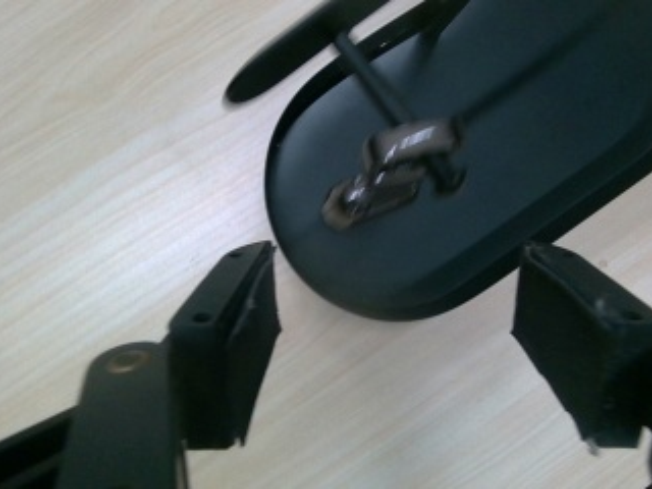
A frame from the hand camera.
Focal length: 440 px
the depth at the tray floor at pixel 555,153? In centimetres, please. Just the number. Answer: 27.2
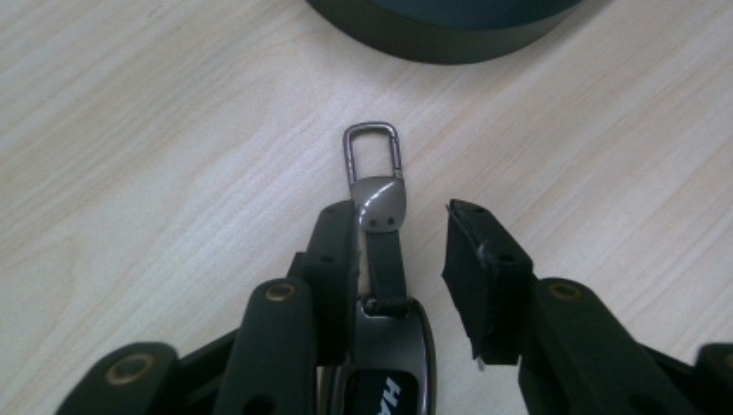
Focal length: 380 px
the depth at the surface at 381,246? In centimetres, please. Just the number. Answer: 13.1
